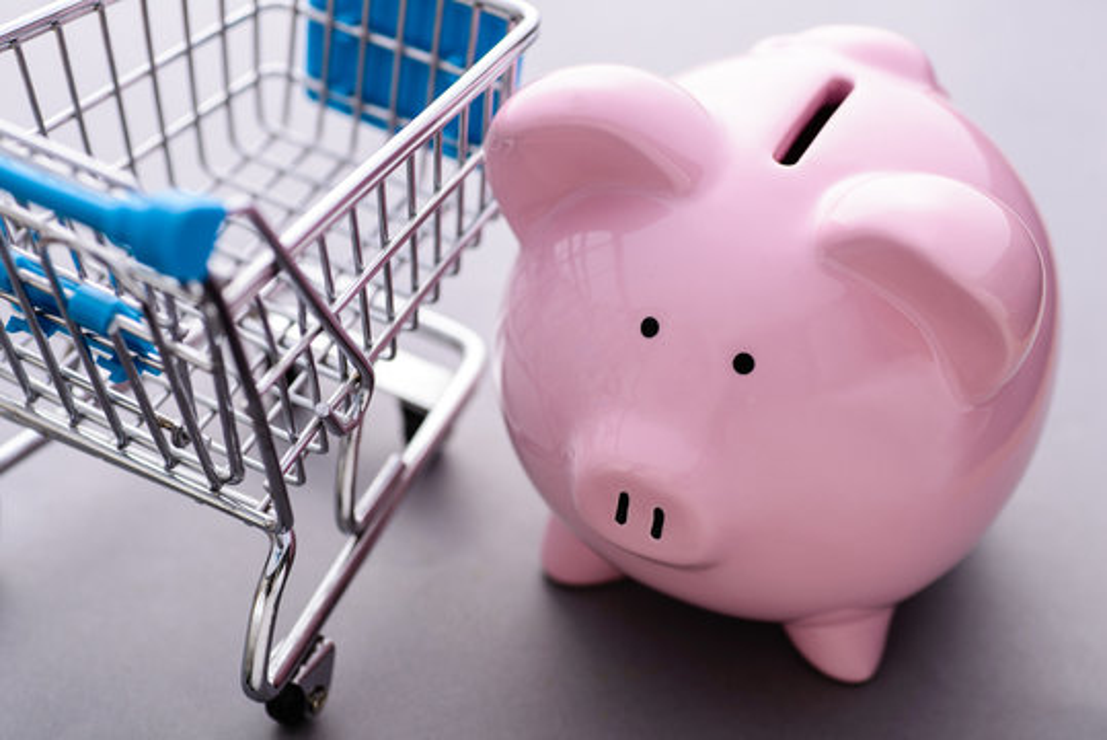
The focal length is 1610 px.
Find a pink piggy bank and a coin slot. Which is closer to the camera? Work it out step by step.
Pink piggy bank: pixel (771, 329), depth ≈ 32.9 cm
Coin slot: pixel (814, 122), depth ≈ 36.7 cm
Compare the depths: 32.9 < 36.7
Answer: pink piggy bank
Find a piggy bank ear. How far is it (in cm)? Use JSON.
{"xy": [596, 140], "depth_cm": 33.6}
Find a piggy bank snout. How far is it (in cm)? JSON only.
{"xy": [643, 512], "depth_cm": 34.2}
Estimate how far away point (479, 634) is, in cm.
43.2
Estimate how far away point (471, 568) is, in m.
0.449
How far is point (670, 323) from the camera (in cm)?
33.3
